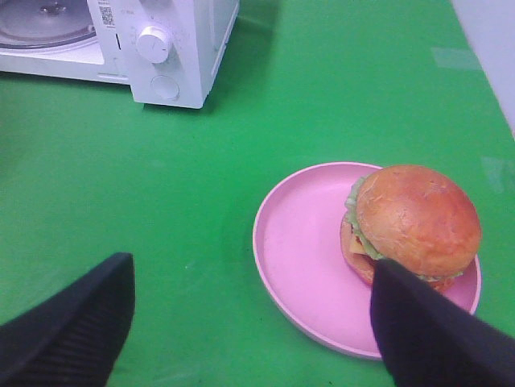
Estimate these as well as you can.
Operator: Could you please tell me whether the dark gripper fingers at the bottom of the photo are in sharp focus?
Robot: No, the gripper fingers look blurry.
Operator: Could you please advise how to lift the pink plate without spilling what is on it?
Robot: Grip the rim and keep it level, please.
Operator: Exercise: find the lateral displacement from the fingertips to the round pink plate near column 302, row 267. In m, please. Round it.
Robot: 0.05 to the right
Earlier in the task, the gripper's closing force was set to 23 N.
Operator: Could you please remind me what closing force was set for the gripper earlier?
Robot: It was set to 23 N.
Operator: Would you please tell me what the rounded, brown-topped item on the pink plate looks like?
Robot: It looks like a burger with a bun and some green lettuce.
